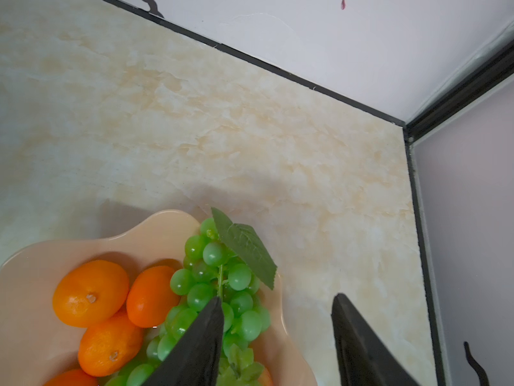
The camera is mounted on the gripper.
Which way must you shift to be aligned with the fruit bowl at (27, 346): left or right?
Hmm, left.
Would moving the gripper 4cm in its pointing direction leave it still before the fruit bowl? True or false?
False
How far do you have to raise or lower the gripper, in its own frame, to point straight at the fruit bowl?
Approximately 8.1cm down.
